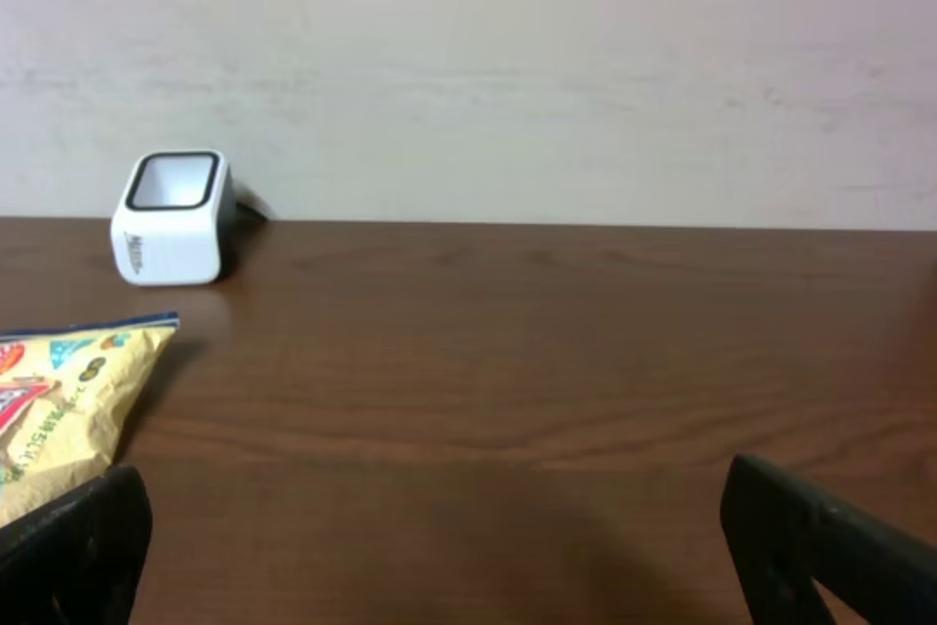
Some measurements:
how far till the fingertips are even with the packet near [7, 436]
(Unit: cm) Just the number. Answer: 16.8
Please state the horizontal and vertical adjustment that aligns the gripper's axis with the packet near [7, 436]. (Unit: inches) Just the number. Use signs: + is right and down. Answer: -8.8, 4.4
